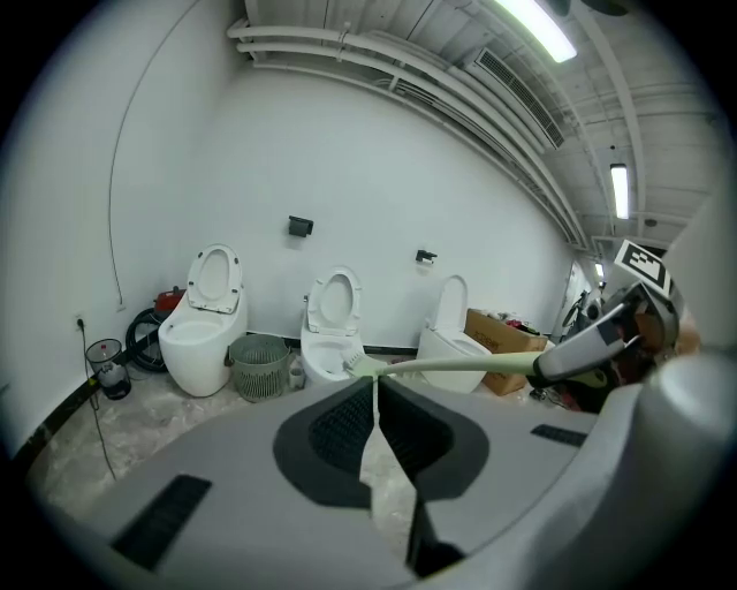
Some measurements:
### Estimate the camera's range to the spot at pixel (337, 406). Answer in centimeters.
approximately 7.0 cm

### How much is the distance from the spot at pixel (271, 145) to the spot at pixel (303, 225)? Answer in centimeters.
approximately 76.6 cm

### For the spot at pixel (498, 307) and the spot at pixel (303, 225), which is farther from the camera?
the spot at pixel (498, 307)

### Could you estimate how far the spot at pixel (271, 145) is from the camera? Answer in centimeters.
approximately 103.1 cm

### What depth does the camera see the spot at pixel (527, 270) at? Answer in centimeters.
approximately 215.4 cm

### Am I right that the spot at pixel (525, 316) is closer to the camera than the spot at pixel (317, 144), or not? Yes or no?
no

